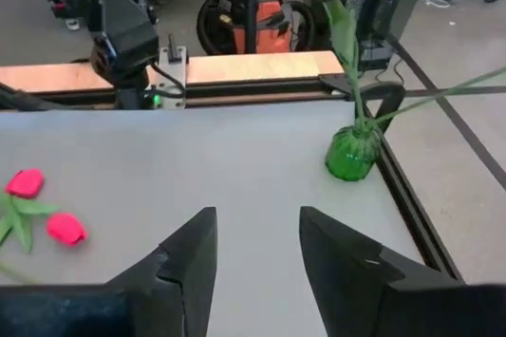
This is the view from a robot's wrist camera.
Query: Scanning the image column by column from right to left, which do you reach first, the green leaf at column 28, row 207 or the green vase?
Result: the green vase
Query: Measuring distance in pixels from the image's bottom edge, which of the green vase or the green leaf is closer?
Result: the green leaf
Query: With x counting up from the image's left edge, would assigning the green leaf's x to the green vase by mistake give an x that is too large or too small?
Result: too small
